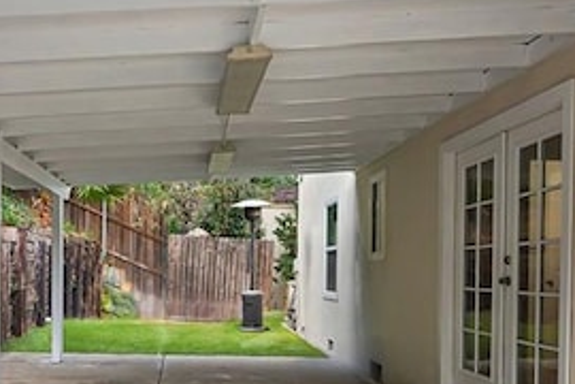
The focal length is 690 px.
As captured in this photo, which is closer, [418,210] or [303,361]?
[418,210]

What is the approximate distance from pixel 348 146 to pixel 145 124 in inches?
95.3

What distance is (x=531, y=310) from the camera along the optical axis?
15.4 ft

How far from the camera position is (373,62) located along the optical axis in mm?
4416

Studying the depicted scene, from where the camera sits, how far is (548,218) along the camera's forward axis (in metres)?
4.56

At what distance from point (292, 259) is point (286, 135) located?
8373mm

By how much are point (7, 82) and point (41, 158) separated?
2.82 metres

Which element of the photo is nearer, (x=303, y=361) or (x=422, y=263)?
(x=422, y=263)

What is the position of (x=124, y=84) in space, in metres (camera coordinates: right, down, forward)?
(-1.04, -0.67, 4.38)

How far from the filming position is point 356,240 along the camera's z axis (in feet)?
29.5

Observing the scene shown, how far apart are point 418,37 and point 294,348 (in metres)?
7.37

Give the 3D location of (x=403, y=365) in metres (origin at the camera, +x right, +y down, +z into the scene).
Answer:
(1.14, 1.74, 6.88)

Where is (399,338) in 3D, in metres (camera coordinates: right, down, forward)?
(1.11, 1.49, 7.04)

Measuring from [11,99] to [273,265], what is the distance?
39.2 feet

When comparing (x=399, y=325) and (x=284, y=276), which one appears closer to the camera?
(x=399, y=325)

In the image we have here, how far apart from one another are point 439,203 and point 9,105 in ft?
11.8

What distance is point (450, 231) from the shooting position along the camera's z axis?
5.98 meters

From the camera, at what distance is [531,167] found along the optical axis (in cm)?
484

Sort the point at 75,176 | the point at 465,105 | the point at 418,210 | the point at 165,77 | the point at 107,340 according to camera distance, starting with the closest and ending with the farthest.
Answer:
the point at 165,77 < the point at 465,105 < the point at 418,210 < the point at 75,176 < the point at 107,340

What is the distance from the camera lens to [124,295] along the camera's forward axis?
1585 cm

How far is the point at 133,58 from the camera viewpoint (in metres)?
4.09

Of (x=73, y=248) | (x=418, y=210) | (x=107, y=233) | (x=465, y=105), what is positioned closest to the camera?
(x=465, y=105)

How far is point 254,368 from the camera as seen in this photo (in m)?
8.36
